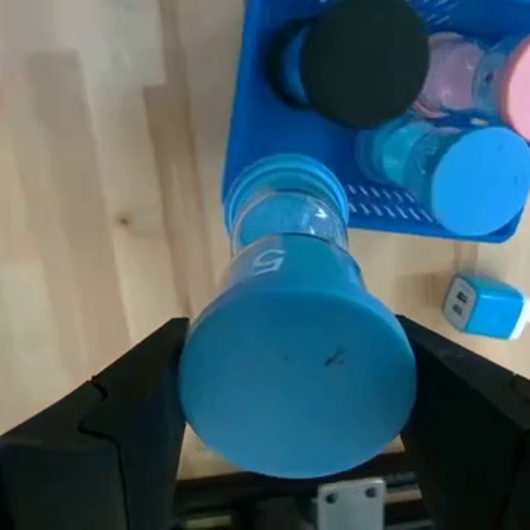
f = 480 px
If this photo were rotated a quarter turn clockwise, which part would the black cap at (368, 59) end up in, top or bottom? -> bottom
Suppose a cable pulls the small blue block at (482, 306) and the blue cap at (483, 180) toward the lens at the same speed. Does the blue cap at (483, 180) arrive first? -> yes
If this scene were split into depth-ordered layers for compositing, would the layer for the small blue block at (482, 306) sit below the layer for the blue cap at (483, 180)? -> yes
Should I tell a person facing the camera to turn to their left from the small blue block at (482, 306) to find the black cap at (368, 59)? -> no
